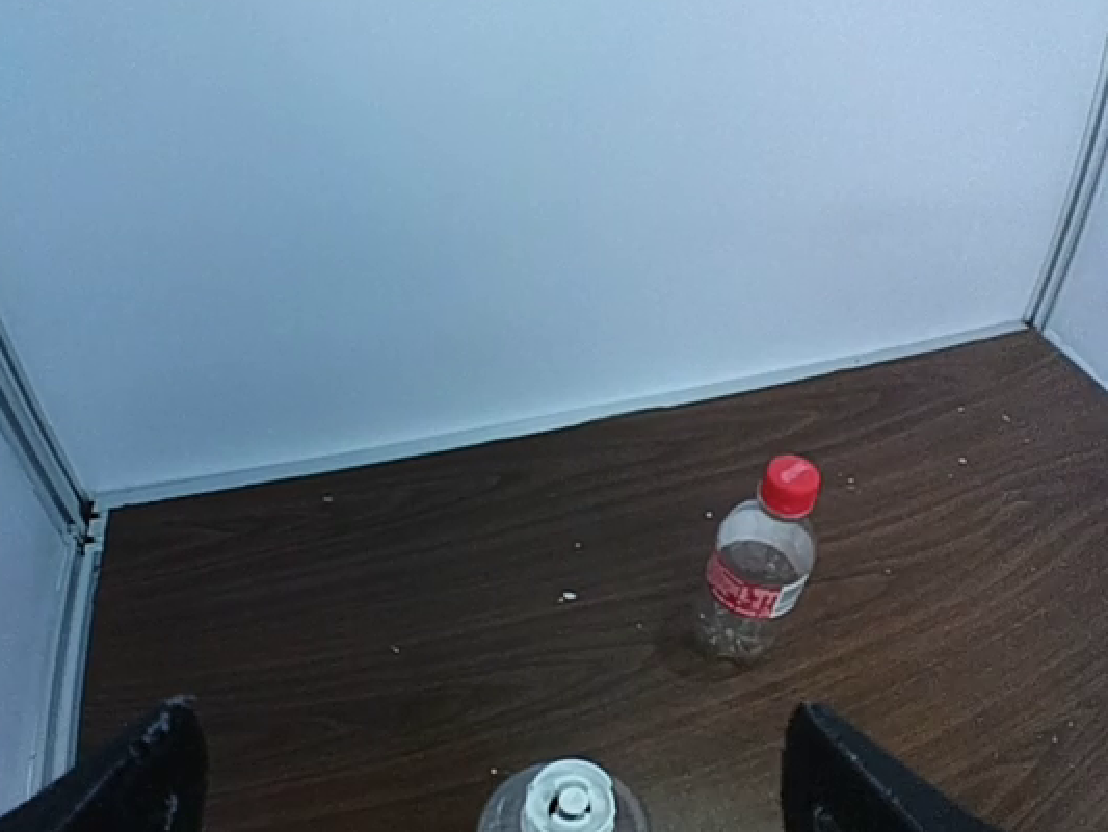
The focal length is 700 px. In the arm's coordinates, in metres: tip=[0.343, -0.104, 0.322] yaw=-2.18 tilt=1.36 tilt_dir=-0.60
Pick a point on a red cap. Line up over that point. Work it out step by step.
Red cap: pixel (788, 491)
Where the gripper would land: below the image
Gap right in the image ≈ 0.147 m
Gap up in the image ≈ 0.200 m
Image right, in the arm's axes = (cos(yaw), sin(yaw)) = (cos(-2.18), sin(-2.18)) = (-0.572, -0.820)
Image up, in the arm's axes = (-sin(yaw), cos(yaw)) = (0.820, -0.572)
Move = gap right × image right + gap up × image up = 0.147 × (-0.572, -0.820) + 0.200 × (0.820, -0.572) = (0.080, -0.235) m
New position = tip + move = (0.343, -0.104) + (0.080, -0.235) = (0.423, -0.339) m
Length of the move = √(0.080² + (-0.235)²) = 0.248 m
Lined up before the move (within 0.02 m)? 0.248 ≥ 0.02, so no
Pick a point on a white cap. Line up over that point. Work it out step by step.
White cap: pixel (572, 799)
Where the gripper would land: below the image
Gap right in the image ≈ 0.021 m
Gap up in the image ≈ 0.040 m
Image right, in the arm's axes = (cos(yaw), sin(yaw)) = (cos(-2.18), sin(-2.18)) = (-0.572, -0.820)
Image up, in the arm's axes = (-sin(yaw), cos(yaw)) = (0.820, -0.572)
Move = gap right × image right + gap up × image up = 0.021 × (-0.572, -0.820) + 0.040 × (0.820, -0.572) = (0.021, -0.040) m
New position = tip + move = (0.343, -0.104) + (0.021, -0.040) = (0.364, -0.144) m
Length of the move = √(0.021² + (-0.040)²) = 0.045 m
Lined up before the move (within 0.02 m)? 0.045 ≥ 0.02, so no
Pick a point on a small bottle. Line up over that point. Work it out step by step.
Small bottle: pixel (761, 564)
Where the gripper would land: below the image
Gap right in the image ≈ 0.142 m
Gap up in the image ≈ 0.193 m
Image right, in the arm's axes = (cos(yaw), sin(yaw)) = (cos(-2.18), sin(-2.18)) = (-0.572, -0.820)
Image up, in the arm's axes = (-sin(yaw), cos(yaw)) = (0.820, -0.572)
Move = gap right × image right + gap up × image up = 0.142 × (-0.572, -0.820) + 0.193 × (0.820, -0.572) = (0.077, -0.227) m
New position = tip + move = (0.343, -0.104) + (0.077, -0.227) = (0.420, -0.331) m
Length of the move = √(0.077² + (-0.227)²) = 0.240 m
Lined up before the move (within 0.02 m)? 0.240 ≥ 0.02, so no
